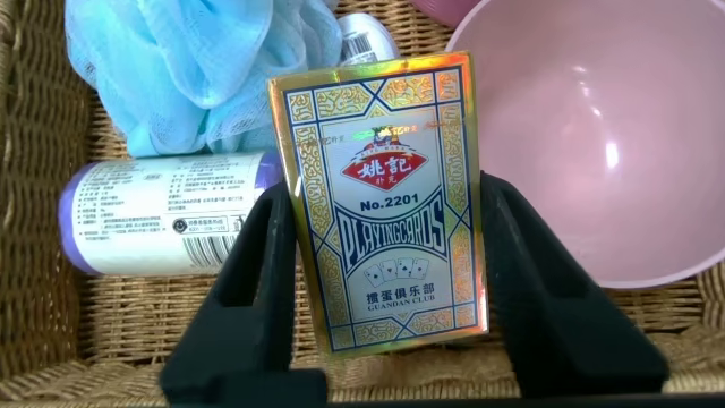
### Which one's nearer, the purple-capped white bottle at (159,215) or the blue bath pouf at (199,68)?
The blue bath pouf.

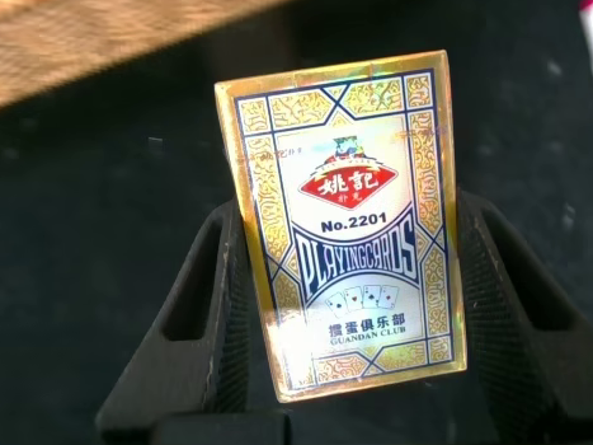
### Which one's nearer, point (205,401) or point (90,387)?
Point (205,401).

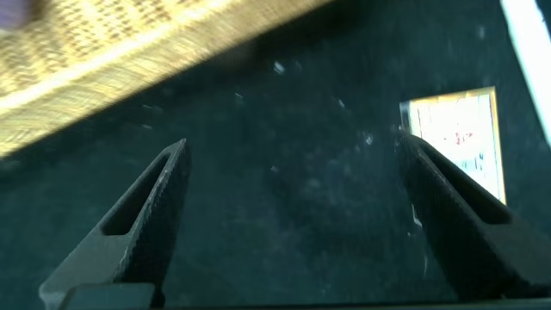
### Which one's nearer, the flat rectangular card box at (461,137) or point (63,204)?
The flat rectangular card box at (461,137).

